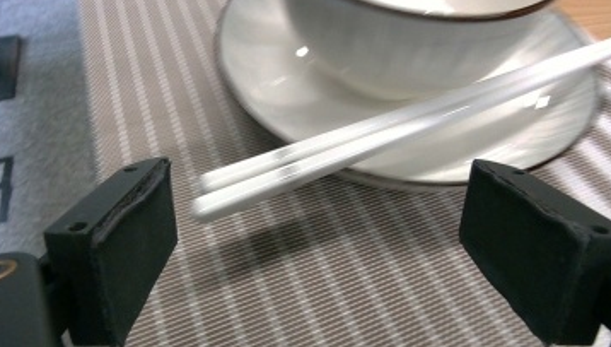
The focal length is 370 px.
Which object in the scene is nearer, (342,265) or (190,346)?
(190,346)

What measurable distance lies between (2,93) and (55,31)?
0.307 metres

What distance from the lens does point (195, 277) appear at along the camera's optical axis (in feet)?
0.453

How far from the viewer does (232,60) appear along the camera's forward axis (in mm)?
174

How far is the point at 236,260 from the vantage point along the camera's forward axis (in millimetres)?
143

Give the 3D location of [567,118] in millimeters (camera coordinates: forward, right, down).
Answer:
(162, 113, -23)

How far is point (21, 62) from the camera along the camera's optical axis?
1.120 metres

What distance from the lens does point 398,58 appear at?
13.0cm

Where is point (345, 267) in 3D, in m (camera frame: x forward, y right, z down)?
(0.144, 0.016, 0.037)

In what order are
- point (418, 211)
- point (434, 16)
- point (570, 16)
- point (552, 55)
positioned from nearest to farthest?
point (434, 16) < point (418, 211) < point (552, 55) < point (570, 16)

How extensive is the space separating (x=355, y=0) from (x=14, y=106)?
1.230 metres

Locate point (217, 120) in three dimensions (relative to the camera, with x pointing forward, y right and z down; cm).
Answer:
(18.5, -4.4, -2.6)

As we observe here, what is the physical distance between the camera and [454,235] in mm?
155

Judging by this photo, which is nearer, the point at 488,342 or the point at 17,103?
the point at 488,342

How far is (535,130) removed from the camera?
17.1 cm

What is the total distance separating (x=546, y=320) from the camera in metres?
0.075

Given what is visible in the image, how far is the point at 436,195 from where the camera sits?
0.545 ft

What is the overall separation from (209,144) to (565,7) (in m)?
0.263

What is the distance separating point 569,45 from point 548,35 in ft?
0.046

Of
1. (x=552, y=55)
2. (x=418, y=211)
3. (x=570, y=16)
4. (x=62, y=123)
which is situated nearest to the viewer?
(x=418, y=211)

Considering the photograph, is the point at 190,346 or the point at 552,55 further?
the point at 552,55

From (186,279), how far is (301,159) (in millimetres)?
64

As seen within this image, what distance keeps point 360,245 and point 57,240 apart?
0.110m
